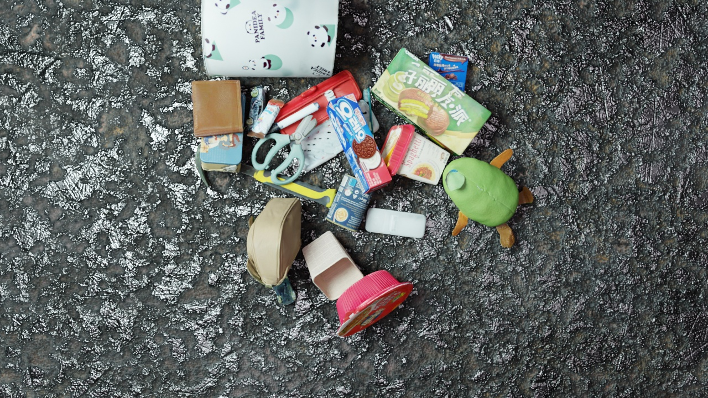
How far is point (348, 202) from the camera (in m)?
1.083
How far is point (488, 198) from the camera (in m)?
1.060
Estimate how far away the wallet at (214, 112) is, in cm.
105.3
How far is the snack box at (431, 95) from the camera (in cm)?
109.0
